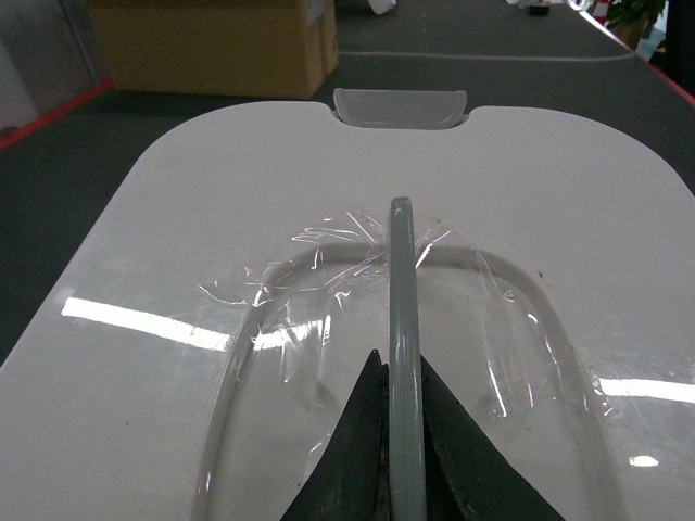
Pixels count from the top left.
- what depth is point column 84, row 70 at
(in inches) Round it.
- about 41 inches
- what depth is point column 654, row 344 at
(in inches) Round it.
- about 5 inches
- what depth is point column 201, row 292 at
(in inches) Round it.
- about 6 inches
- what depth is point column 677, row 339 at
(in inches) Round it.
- about 5 inches
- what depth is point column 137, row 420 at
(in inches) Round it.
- about 5 inches
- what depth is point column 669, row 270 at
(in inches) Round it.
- about 6 inches
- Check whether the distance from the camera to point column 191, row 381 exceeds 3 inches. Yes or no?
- yes
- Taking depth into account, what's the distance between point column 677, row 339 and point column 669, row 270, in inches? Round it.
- about 1 inch
